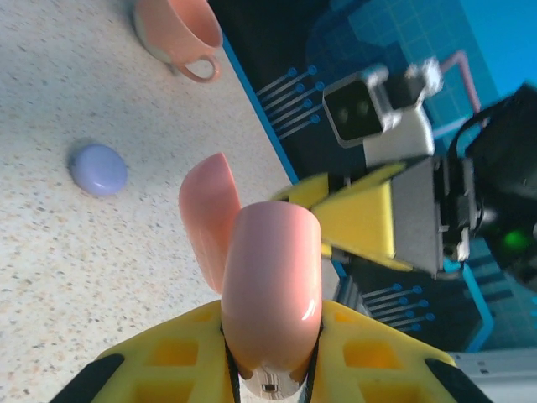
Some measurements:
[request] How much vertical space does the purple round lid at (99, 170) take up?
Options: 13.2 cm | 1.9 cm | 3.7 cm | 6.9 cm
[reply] 1.9 cm
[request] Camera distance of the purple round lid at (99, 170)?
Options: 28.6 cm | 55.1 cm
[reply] 28.6 cm
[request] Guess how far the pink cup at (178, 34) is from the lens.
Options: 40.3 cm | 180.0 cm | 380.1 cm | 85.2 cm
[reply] 40.3 cm
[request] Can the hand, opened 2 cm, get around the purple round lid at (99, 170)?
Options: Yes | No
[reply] No
